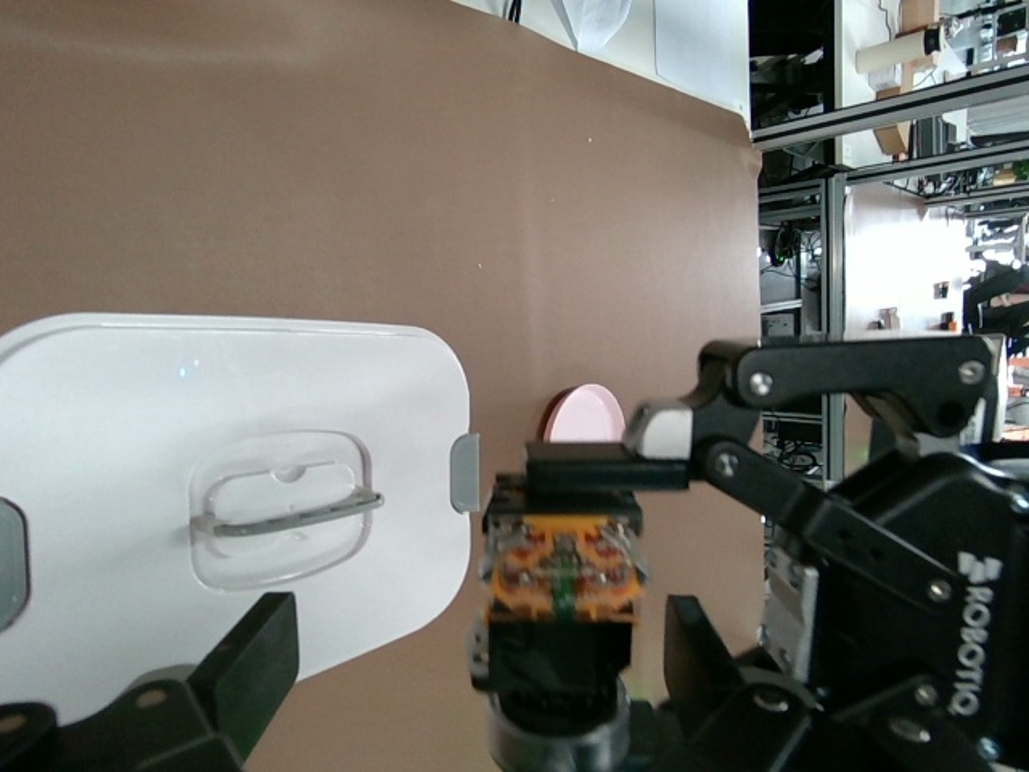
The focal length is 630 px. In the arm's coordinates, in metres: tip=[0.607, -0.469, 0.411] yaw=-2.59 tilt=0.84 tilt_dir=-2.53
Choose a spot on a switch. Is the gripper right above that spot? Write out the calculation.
Switch: at (565, 581)
Where the gripper would land: (480, 628)
Gap right in the picture ≈ 0.006 m
Gap up in the picture ≈ 0.017 m
Picture right, in the arm's axes = (cos(yaw), sin(yaw)) = (cos(-2.59), sin(-2.59)) = (-0.852, -0.524)
Picture up, in the arm's axes = (-sin(yaw), cos(yaw)) = (0.524, -0.852)
Move = gap right * picture right + gap up * picture up = 0.006 * (-0.852, -0.524) + 0.017 * (0.524, -0.852) = (0.004, -0.018) m
New position = tip + move = (0.607, -0.469) + (0.004, -0.018) = (0.611, -0.487) m
Distance to move = sqrt(0.004^2 + (-0.018)^2) = 0.018 m
Lined up (within 0.02 m)? 0.018 < 0.02, so yes
